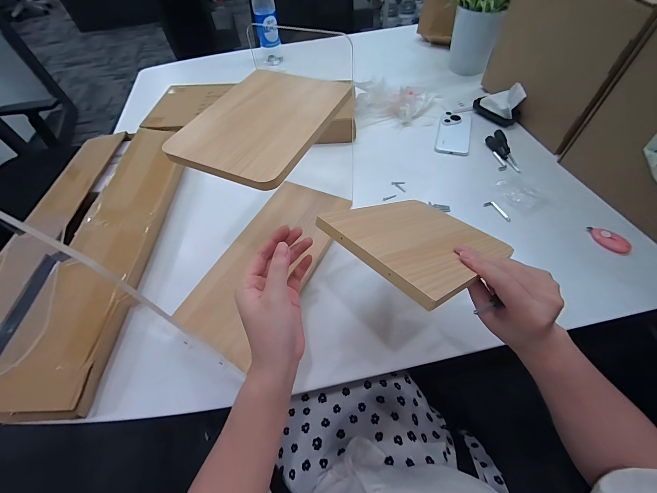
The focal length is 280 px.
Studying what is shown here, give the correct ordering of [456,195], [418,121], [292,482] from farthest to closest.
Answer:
[418,121] > [456,195] > [292,482]

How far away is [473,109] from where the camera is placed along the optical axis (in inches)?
30.20

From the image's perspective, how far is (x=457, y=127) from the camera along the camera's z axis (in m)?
0.719

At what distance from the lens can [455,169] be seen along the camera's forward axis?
2.047 feet

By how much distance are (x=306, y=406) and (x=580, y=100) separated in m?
0.816

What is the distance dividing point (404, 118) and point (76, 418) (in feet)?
2.777

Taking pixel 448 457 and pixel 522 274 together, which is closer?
pixel 522 274

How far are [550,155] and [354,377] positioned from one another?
69.7cm

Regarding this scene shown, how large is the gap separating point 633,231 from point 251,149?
71.6 cm

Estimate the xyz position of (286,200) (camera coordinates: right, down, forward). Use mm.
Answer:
(-84, -90, 557)

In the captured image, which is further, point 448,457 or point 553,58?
point 553,58

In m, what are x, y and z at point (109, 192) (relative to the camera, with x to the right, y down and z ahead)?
(-0.426, -0.106, 0.551)

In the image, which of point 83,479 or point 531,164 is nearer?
point 531,164

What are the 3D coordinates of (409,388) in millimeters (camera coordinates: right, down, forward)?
(163, 287, 572)

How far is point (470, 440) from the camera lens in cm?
67.2

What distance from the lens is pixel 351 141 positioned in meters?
0.698

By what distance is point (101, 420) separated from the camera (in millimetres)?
377

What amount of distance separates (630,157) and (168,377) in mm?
869

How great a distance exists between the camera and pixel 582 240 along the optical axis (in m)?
0.549

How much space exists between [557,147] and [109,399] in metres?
0.989

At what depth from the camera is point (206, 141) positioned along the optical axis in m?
0.326

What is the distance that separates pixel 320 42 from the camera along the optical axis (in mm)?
1019

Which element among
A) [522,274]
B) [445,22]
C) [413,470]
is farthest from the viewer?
[445,22]
